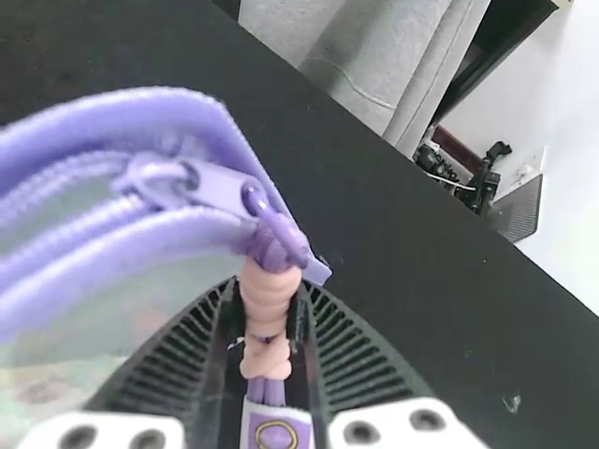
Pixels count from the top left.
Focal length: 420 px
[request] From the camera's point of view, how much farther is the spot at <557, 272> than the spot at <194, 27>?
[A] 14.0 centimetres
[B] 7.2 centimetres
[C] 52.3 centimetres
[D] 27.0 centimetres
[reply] C
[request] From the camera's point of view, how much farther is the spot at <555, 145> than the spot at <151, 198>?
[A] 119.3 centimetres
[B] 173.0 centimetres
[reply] A
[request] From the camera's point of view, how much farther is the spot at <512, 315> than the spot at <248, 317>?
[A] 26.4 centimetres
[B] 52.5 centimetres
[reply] A
